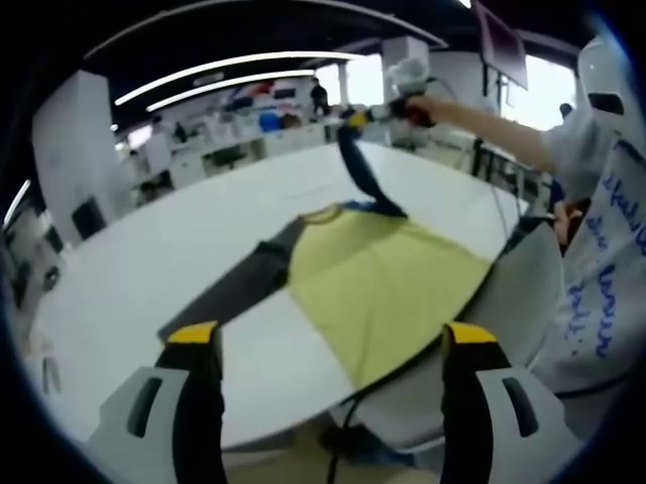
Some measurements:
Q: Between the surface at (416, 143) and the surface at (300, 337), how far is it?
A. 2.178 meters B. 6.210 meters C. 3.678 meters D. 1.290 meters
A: C
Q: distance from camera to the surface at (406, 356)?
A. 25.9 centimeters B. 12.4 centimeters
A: A
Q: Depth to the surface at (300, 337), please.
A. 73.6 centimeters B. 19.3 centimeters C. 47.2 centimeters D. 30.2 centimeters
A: D
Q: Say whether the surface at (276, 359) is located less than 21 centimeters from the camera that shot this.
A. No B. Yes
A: A
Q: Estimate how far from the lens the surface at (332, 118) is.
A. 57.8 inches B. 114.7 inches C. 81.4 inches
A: B
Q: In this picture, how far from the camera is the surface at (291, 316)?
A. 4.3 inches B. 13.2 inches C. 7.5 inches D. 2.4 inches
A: B
